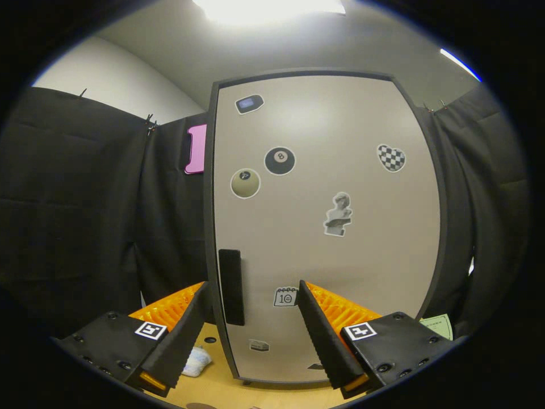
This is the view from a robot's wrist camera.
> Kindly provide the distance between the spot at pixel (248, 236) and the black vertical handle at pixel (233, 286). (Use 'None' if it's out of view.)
88 millimetres
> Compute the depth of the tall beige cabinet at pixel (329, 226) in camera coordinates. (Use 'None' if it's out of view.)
228 millimetres
